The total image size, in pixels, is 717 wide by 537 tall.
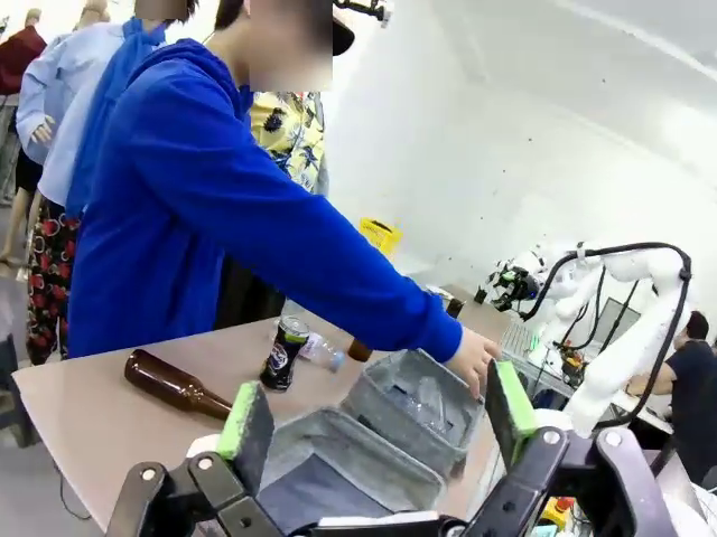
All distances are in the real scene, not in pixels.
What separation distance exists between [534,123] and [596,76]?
41.49 inches

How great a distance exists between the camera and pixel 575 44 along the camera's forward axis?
1.967 meters

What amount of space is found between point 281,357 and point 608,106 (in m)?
3.086

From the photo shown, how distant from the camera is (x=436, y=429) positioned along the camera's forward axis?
78.3cm

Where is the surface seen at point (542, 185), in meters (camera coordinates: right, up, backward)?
(1.622, 0.793, -3.283)

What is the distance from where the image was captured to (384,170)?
3079 mm

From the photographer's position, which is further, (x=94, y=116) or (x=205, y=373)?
(x=94, y=116)

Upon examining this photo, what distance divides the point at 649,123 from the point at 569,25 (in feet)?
3.808

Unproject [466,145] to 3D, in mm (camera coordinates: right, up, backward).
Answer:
(981, 1175, -3494)

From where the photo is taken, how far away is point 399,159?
3185 millimetres

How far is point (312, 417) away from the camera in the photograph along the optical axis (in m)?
0.569

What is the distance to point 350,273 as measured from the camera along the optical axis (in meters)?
0.499

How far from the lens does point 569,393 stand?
182.8cm

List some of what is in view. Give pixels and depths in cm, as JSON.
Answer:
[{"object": "dark can", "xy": [285, 352], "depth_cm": 68.3}]

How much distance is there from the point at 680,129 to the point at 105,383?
333.7 centimetres

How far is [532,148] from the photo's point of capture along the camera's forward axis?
10.771 feet

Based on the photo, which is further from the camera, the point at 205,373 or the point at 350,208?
the point at 350,208

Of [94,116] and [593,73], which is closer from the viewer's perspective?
[94,116]
